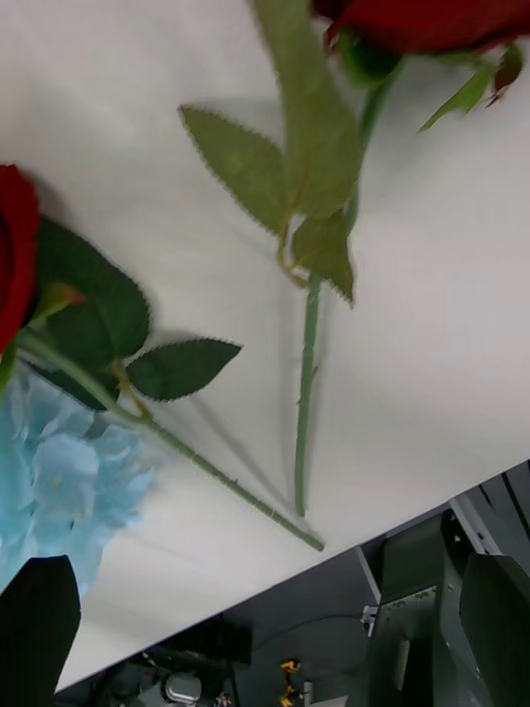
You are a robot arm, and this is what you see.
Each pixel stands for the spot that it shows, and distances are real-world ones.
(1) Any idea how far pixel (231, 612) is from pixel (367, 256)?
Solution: Around 2.498 meters
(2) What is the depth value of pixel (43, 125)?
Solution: Around 0.154 meters
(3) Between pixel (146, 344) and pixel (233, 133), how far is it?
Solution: Around 0.108 meters
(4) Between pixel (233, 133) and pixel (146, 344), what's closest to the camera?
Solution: Pixel (233, 133)
